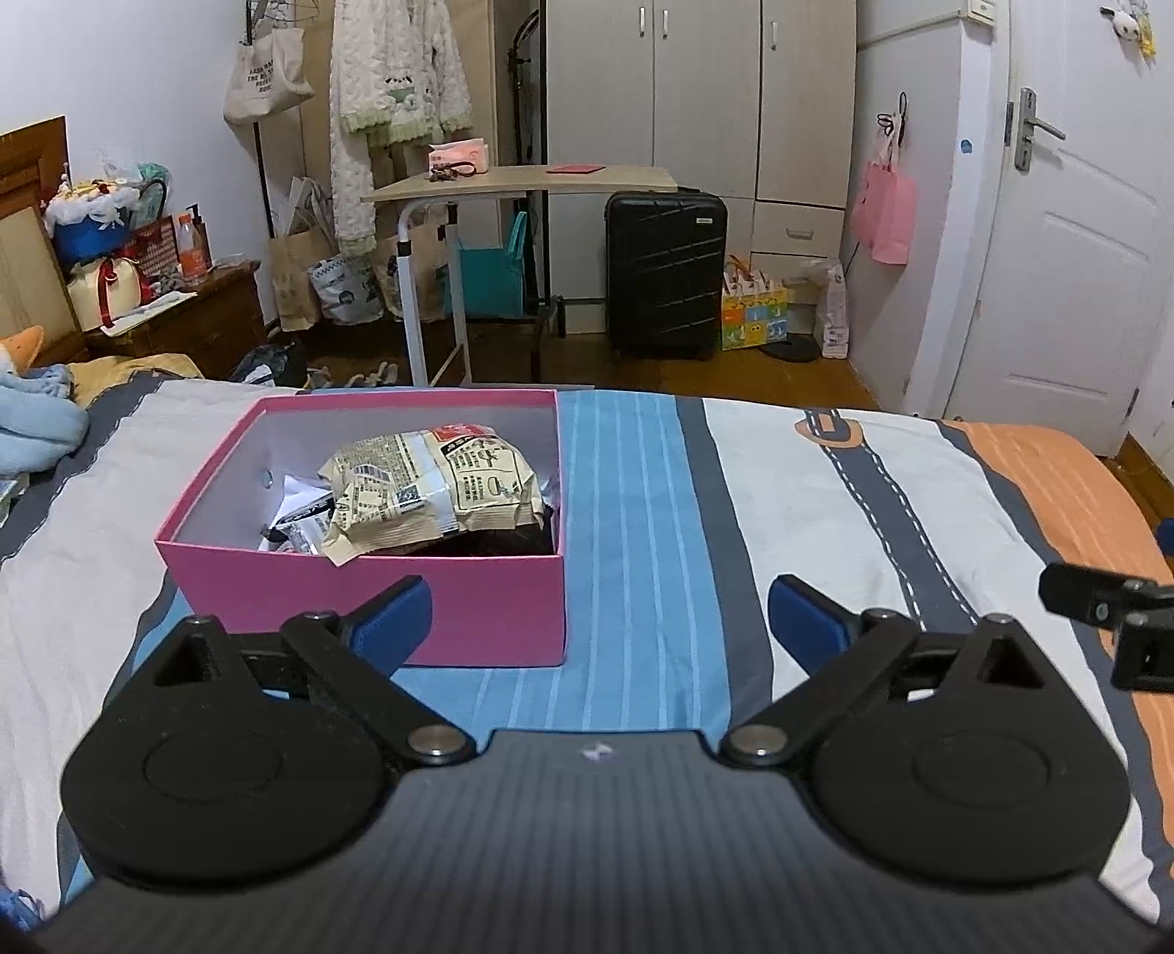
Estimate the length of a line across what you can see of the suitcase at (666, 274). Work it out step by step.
Physical span ≈ 34.5 cm
Edge pixels: (606, 274), (723, 274)
Apparent span = 723 - 606 = 117 px
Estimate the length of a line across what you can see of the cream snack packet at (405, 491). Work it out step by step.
Physical span ≈ 12.0 cm
Edge pixels: (334, 506), (529, 467)
Apparent span = sqrt((529 - 334)^2 + (506 - 467)^2) = 199 px
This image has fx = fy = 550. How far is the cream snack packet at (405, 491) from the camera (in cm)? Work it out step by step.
Distance from the camera = focal length * physical span / apparent span = 550 * 12.0 / 199 = 33.2 cm
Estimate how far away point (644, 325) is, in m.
1.630
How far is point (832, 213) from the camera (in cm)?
161.6
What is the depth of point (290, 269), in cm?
148.4
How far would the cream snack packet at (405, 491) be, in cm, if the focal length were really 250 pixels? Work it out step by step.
Distance from the camera = focal length * physical span / apparent span = 250 * 12.0 / 199 = 15.1 cm
